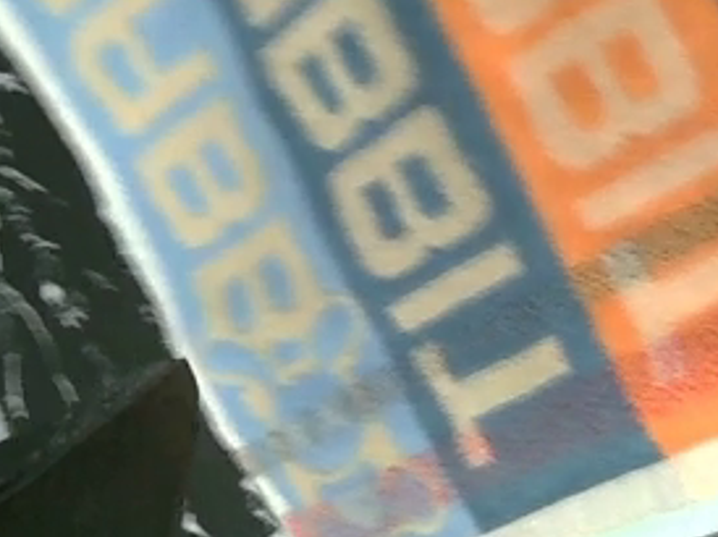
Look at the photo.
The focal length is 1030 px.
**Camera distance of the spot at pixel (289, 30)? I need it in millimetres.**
284 mm

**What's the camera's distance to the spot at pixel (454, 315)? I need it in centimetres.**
27.1 cm

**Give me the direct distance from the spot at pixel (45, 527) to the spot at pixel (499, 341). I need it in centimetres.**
17.2 cm

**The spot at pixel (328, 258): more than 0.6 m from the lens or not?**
nope

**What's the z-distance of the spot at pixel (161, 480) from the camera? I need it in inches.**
5.7 in

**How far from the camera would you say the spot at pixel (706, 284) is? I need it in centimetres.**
23.6 cm

